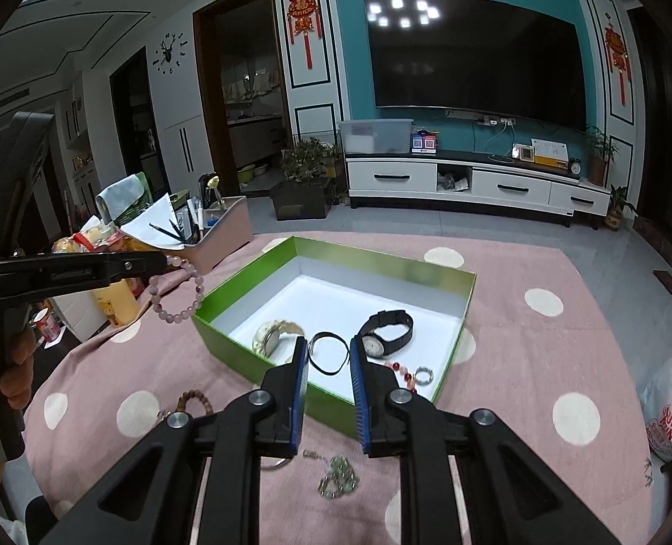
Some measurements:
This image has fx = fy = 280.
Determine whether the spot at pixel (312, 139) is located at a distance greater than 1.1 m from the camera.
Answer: Yes.
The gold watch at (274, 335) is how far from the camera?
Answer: 0.31 m.
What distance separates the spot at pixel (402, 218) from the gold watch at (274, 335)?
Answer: 1.56 m.
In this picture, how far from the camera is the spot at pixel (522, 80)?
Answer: 1.23 m.
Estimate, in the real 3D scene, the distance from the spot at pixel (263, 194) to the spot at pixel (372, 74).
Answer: 1.53 m.
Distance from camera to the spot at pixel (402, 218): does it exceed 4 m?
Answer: No.
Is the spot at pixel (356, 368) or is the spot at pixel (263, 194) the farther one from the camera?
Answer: The spot at pixel (263, 194).
